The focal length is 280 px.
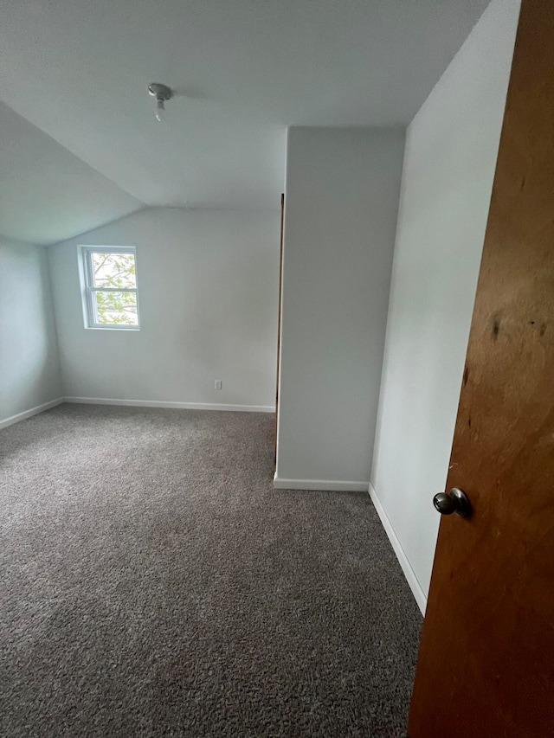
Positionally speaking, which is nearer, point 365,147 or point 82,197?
point 365,147

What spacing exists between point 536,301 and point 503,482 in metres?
0.33

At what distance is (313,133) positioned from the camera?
1743 millimetres

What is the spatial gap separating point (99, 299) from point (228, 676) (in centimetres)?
403

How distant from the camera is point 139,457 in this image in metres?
2.59

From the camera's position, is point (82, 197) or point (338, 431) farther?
point (82, 197)

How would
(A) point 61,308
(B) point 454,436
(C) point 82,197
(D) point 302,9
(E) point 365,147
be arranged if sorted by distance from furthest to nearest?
(A) point 61,308 → (C) point 82,197 → (E) point 365,147 → (D) point 302,9 → (B) point 454,436

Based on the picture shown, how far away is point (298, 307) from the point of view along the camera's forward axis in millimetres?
1937

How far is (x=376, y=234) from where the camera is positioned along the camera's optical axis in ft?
6.03

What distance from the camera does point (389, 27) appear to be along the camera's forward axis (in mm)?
1071

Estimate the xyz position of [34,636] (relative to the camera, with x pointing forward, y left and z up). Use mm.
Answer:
(1180, 1005, -1107)

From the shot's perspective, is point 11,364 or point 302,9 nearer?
point 302,9

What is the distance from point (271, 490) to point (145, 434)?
5.32ft

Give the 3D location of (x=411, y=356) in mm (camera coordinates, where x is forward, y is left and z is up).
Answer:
(1553, -733, 71)

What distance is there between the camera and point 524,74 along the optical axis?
534 millimetres

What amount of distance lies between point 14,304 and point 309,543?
3.87m

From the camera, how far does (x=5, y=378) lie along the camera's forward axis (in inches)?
123

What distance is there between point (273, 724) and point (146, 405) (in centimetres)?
346

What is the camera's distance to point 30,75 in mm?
1374

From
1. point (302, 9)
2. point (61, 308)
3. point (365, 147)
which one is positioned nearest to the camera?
point (302, 9)

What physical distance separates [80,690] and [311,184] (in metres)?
2.61

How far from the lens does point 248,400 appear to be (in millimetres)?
3793

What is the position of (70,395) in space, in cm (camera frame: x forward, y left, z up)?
(391, 283, -37)
